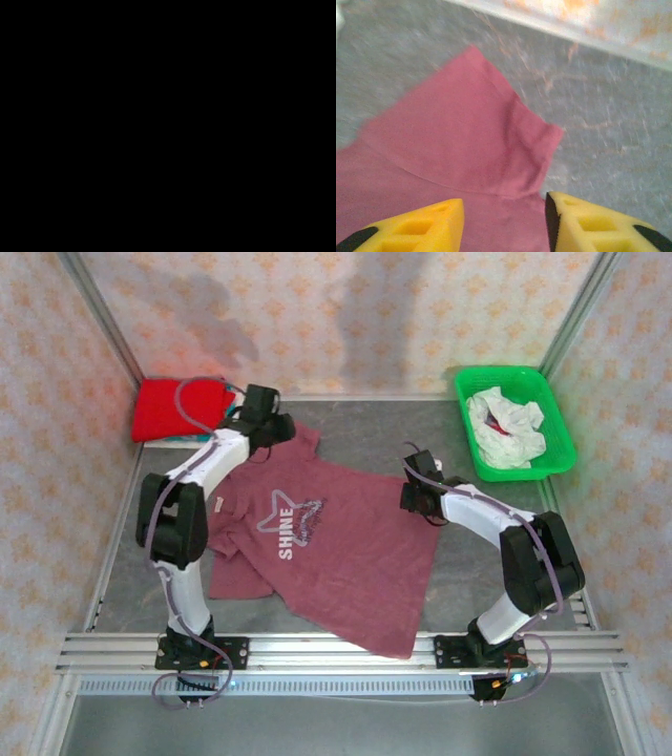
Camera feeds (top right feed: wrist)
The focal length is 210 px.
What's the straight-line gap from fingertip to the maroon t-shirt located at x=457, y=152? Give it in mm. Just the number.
132
